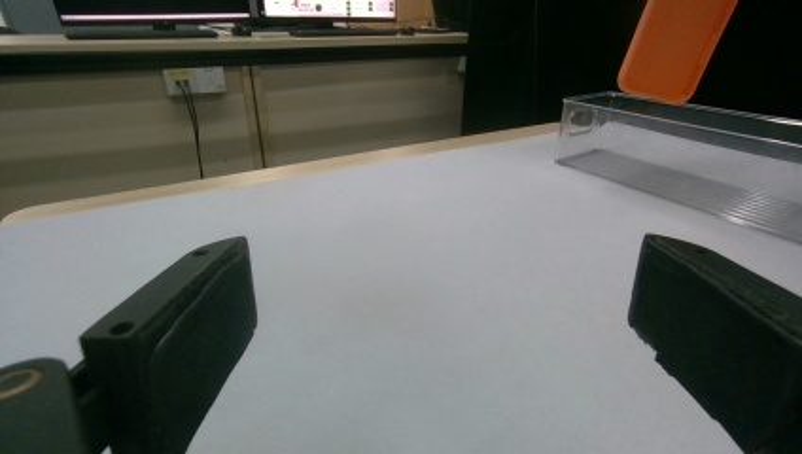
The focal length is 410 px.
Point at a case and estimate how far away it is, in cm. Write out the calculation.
Pixel: (674, 48)
Edges: (636, 28), (709, 57)
Size in pixels = sqrt((709 - 636)^2 + (57 - 28)^2) = 79 px
True size ≈ 7.5 cm
Distance from the camera = focal length * true size / size in pixels = 410 * 7.5 / 79 = 38.9 cm
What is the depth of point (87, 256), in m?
0.289
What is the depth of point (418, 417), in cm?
17.9
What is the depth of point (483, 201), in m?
0.383
